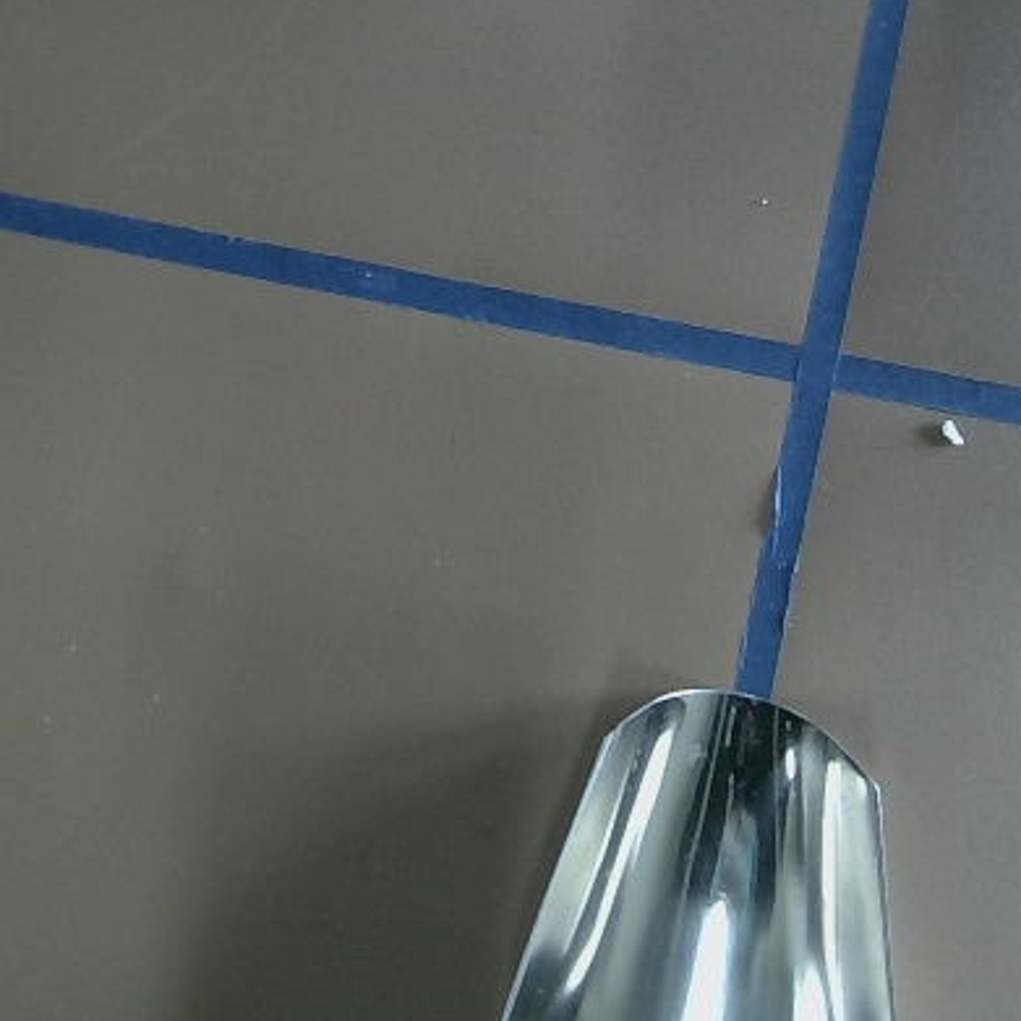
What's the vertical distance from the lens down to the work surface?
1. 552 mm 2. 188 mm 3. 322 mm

3

